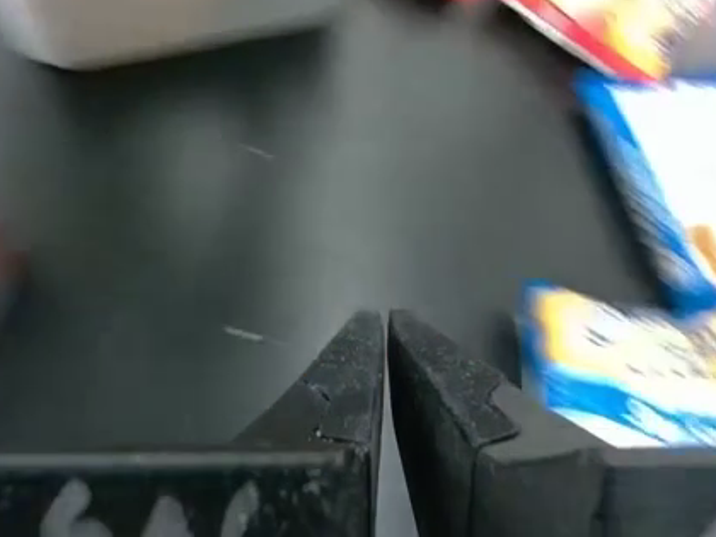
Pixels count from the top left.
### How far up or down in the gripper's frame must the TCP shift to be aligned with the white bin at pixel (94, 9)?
up 6.7 cm

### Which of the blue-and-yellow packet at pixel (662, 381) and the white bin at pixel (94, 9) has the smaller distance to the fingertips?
blue-and-yellow packet

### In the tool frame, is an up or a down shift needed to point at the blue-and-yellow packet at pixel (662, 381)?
down

